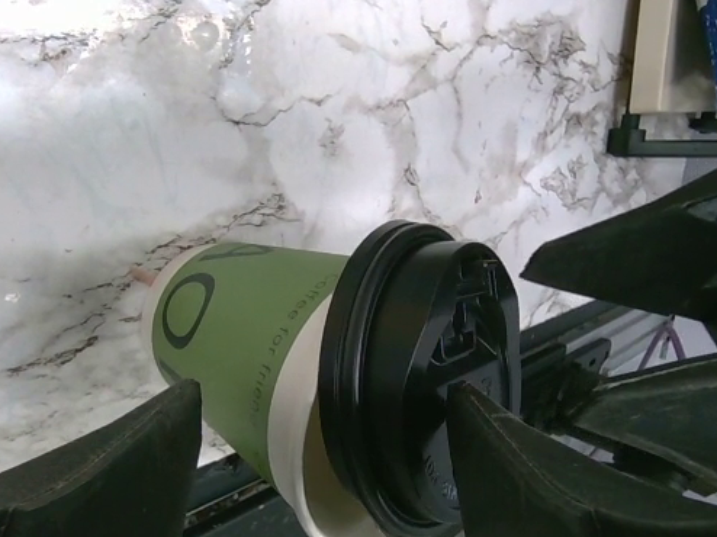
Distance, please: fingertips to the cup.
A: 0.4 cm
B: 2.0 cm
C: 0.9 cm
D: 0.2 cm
B
